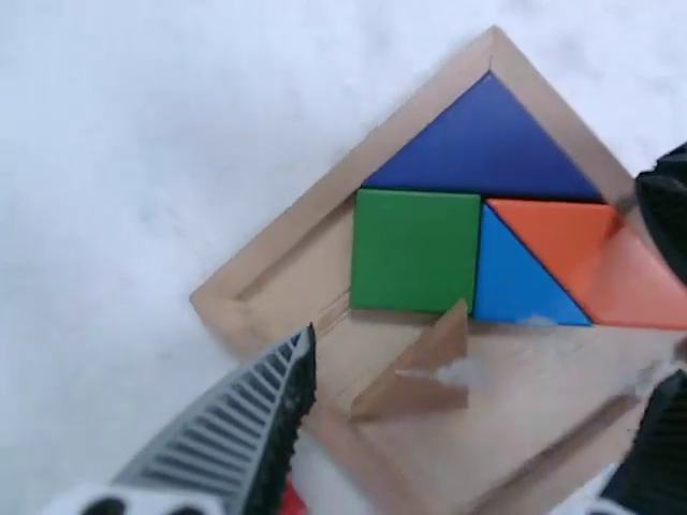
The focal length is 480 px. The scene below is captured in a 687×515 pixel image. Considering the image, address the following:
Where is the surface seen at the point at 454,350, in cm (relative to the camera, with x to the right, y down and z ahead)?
(3.3, 2.7, 14.5)

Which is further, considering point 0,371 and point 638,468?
point 0,371

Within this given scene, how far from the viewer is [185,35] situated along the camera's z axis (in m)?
0.150

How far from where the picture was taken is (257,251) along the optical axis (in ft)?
0.477

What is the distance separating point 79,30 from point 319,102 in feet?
0.260

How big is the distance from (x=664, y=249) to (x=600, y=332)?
0.042 meters

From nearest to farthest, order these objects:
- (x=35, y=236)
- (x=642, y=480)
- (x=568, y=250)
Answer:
(x=642, y=480) → (x=568, y=250) → (x=35, y=236)

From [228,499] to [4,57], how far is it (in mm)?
157

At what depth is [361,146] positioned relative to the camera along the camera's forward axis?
0.140m

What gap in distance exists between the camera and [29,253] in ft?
0.515

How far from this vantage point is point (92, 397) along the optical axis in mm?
158

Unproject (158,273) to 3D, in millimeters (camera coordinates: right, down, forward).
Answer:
(-59, 4, 154)

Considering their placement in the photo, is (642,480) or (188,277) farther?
(188,277)

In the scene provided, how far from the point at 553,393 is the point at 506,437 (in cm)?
1.9

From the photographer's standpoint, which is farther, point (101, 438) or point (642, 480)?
point (101, 438)

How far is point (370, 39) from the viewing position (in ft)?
0.476

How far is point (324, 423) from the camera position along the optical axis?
0.149 meters

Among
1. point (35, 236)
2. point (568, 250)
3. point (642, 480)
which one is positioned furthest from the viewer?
point (35, 236)

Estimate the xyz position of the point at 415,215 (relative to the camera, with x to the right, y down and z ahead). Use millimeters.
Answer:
(21, -13, 138)

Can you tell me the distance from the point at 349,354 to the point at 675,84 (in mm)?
123

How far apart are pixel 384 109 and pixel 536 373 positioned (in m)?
0.091

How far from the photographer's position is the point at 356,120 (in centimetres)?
14.7

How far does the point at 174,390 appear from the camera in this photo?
0.156 metres
